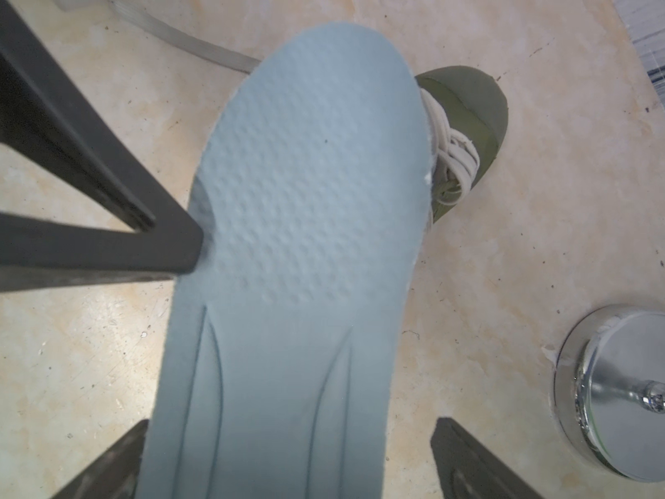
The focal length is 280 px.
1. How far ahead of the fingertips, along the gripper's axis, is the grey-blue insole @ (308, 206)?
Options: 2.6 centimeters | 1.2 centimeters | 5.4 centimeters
1.2 centimeters
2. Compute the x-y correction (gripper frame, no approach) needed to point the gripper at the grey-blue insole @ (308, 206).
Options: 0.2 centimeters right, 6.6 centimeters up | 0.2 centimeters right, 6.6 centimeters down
0.2 centimeters right, 6.6 centimeters up
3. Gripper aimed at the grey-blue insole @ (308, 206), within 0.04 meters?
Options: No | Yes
No
